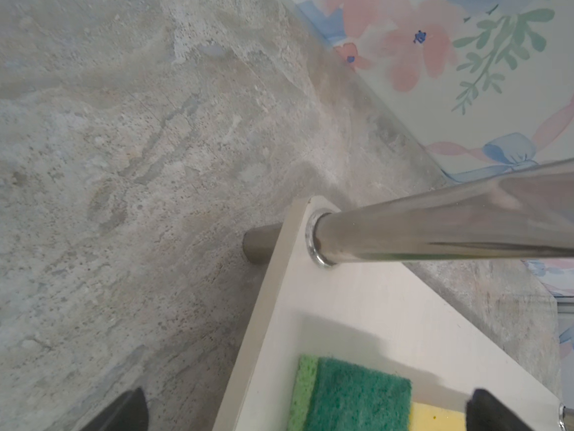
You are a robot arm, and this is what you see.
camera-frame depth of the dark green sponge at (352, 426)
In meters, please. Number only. 0.148
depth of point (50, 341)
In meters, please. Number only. 0.156
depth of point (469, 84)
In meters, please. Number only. 0.342
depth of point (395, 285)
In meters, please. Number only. 0.215
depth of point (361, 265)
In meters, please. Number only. 0.197
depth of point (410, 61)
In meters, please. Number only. 0.337
